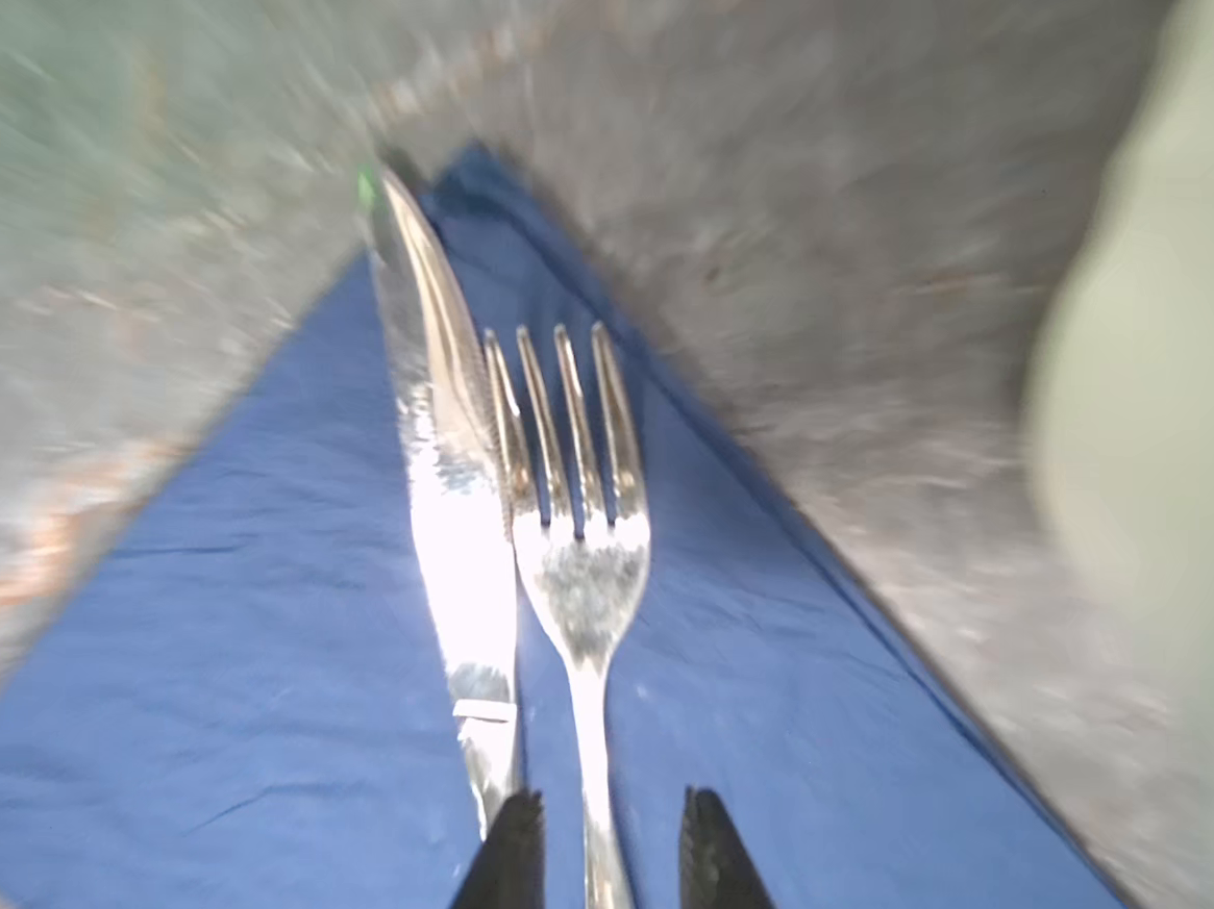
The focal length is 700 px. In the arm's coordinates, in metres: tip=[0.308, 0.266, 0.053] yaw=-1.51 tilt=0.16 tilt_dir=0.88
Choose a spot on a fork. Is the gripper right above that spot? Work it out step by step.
Fork: pixel (585, 576)
Going straight down, the gripper lands at: (625, 656)
Gap right in the image ≈ -0.007 m
Gap up in the image ≈ 0.016 m
Image right, in the arm's axes = (cos(yaw), sin(yaw)) = (cos(-1.51), sin(-1.51)) = (0.061, -0.998)
Image up, in the arm's axes = (-sin(yaw), cos(yaw)) = (0.998, 0.061)
Move = gap right × image right + gap up × image up = -0.007 × (0.061, -0.998) + 0.016 × (0.998, 0.061) = (0.016, 0.008) m
Target = tip + move = (0.308, 0.266) + (0.016, 0.008) = (0.324, 0.274) m
Length of the move = √(0.016² + 0.008²) = 0.018 m
Lined up (within 0.02 m)? 0.018 < 0.02, so yes
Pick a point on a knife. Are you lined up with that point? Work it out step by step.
Knife: pixel (454, 479)
Going straight down, the gripper lands at: (625, 656)
Gap right in the image ≈ -0.028 m
Gap up in the image ≈ 0.033 m
Image right, in the arm's axes = (cos(yaw), sin(yaw)) = (cos(-1.51), sin(-1.51)) = (0.061, -0.998)
Image up, in the arm's axes = (-sin(yaw), cos(yaw)) = (0.998, 0.061)
Move = gap right × image right + gap up × image up = -0.028 × (0.061, -0.998) + 0.033 × (0.998, 0.061) = (0.031, 0.030) m
Target = tip + move = (0.308, 0.266) + (0.031, 0.030) = (0.339, 0.296) m
Length of the move = √(0.031² + 0.030²) = 0.043 m
Lined up (within 0.02 m)? 0.043 ≥ 0.02, so no
